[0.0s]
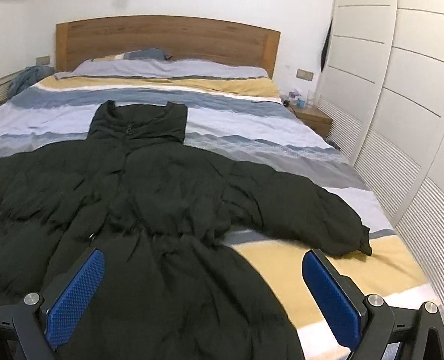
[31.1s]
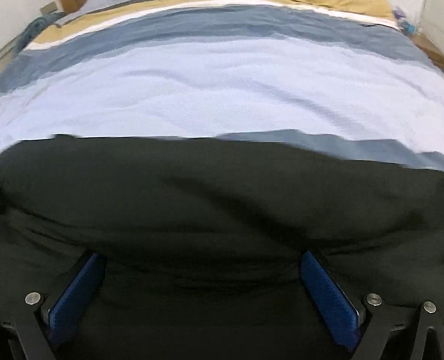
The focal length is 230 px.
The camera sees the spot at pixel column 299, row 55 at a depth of 37.9 cm.
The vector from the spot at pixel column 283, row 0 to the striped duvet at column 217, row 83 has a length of 63.3 cm.
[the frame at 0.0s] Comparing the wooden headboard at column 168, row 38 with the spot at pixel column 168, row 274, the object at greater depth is the wooden headboard at column 168, row 38.
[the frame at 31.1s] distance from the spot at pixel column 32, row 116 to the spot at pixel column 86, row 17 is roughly 75.8 cm
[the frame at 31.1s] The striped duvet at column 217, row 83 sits 34.0 cm from the camera.
